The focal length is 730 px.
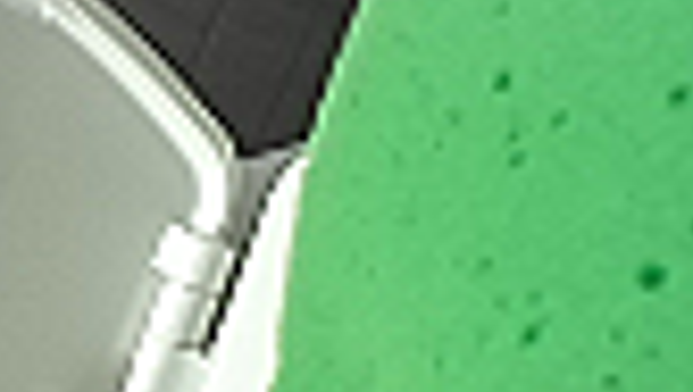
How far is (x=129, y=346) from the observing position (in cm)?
28.7

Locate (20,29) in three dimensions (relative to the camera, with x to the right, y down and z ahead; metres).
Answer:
(-0.108, -0.055, 0.257)

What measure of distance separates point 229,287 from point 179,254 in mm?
23

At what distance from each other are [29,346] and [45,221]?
0.047m

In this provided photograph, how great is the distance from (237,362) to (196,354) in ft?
0.063

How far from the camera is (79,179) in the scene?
0.274 m

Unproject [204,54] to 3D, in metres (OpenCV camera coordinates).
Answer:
(-0.116, -0.116, 0.624)

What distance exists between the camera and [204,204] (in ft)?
0.951

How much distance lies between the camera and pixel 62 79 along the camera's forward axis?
26.6cm

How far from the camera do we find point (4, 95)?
0.852 feet

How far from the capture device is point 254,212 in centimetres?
29.2

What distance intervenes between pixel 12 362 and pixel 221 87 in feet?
1.295

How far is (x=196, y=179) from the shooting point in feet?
0.949

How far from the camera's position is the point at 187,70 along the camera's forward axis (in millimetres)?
618

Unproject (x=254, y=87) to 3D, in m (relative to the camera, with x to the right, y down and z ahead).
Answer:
(-0.079, -0.094, 0.653)

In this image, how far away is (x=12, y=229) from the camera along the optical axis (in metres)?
0.268
